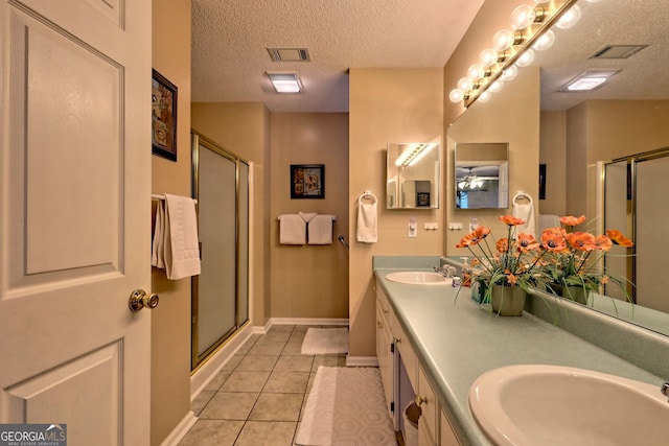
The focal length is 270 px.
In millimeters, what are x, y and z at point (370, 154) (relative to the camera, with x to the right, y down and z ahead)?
(304, -581, 2232)

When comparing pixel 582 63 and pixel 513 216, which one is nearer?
pixel 582 63

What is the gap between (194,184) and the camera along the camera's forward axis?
6.12ft

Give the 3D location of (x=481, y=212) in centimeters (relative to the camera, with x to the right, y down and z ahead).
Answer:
(97, -7, 175)

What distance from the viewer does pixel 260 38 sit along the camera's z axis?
6.25 ft

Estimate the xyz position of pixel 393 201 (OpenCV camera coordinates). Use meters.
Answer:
(0.49, -0.18, 2.20)

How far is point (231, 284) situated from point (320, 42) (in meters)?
2.18

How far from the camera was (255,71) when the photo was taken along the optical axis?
2322 millimetres

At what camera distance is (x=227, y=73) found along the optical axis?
236 cm

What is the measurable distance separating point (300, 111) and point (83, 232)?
9.22 ft

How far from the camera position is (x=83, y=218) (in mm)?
688

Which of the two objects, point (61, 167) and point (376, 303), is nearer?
point (61, 167)

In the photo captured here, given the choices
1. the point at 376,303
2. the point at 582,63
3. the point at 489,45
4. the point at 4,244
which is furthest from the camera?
the point at 376,303

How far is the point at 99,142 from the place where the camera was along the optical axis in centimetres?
73

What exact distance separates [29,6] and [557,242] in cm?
162

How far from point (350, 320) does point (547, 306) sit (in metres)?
1.47

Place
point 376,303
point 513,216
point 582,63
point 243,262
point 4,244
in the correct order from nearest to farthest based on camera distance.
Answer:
point 4,244 < point 582,63 < point 513,216 < point 376,303 < point 243,262

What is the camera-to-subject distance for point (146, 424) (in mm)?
897

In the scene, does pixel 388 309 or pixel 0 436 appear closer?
pixel 0 436

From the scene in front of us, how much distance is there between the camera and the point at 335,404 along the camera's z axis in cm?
172

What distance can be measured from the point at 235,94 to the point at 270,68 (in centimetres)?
65

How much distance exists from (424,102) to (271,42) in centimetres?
129

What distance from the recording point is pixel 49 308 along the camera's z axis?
23.8 inches
